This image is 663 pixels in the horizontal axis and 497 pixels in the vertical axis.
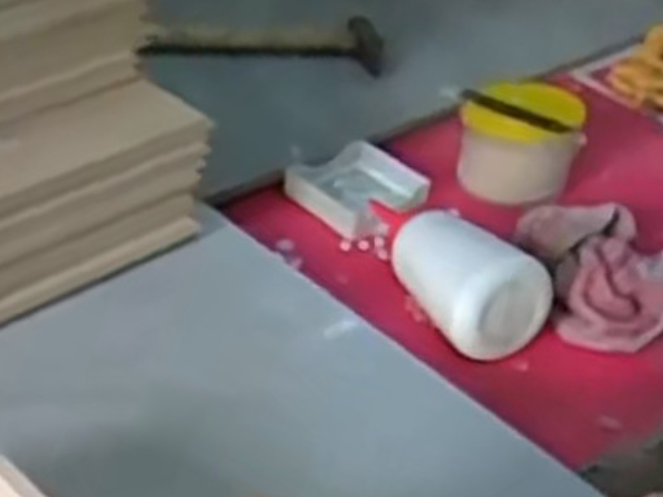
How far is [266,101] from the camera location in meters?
0.943

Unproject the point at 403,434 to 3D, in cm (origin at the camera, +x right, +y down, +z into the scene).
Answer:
(3.7, 9.7, 64.6)

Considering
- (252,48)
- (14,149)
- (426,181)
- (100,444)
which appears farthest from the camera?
(252,48)

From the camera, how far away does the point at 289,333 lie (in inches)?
27.14

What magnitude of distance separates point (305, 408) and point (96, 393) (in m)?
0.109

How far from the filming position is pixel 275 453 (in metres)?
0.632

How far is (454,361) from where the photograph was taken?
2.347 ft

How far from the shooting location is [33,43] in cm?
68.3

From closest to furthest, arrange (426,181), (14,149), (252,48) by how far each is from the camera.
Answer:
(14,149), (426,181), (252,48)

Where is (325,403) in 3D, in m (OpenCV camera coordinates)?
(-0.003, 0.082, 0.655)

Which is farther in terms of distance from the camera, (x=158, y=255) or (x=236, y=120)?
(x=236, y=120)

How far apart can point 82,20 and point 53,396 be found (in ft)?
0.712

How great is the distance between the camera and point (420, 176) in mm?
864

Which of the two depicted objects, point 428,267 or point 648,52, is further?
point 648,52

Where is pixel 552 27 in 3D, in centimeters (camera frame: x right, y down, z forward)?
(21.2, -21.3, 122.1)

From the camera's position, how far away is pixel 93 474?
612 mm

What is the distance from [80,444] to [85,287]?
0.124 meters

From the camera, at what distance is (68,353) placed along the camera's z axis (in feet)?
2.131

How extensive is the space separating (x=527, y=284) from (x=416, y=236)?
8.0 cm

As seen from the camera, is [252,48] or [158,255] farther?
[252,48]

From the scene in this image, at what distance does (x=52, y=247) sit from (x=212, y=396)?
138mm

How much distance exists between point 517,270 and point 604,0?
0.592m

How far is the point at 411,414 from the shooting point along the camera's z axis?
2.150 ft
